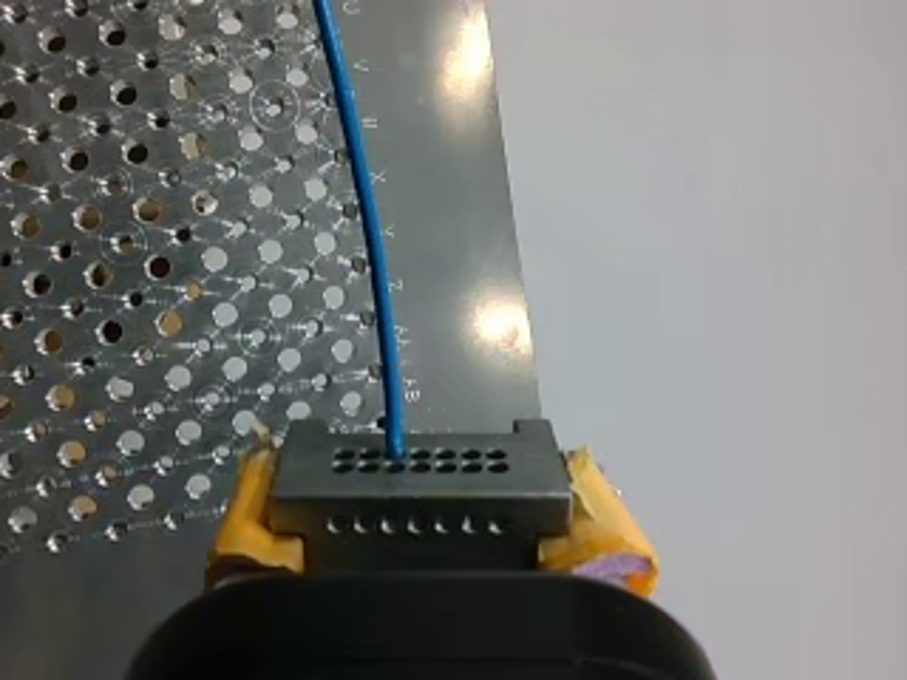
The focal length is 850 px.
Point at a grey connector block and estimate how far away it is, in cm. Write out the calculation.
Pixel: (452, 508)
Opposite edges: (270, 497), (567, 494)
Size in pixels = sqrt((567 - 270)**2 + (497 - 494)**2) = 297 px
Real size ~ 4.0 cm
Distance from the camera = focal length * real size / size in pixels = 850 * 4.0 / 297 = 11.4 cm
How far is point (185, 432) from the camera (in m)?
0.307
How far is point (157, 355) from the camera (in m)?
0.303
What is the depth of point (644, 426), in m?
0.363
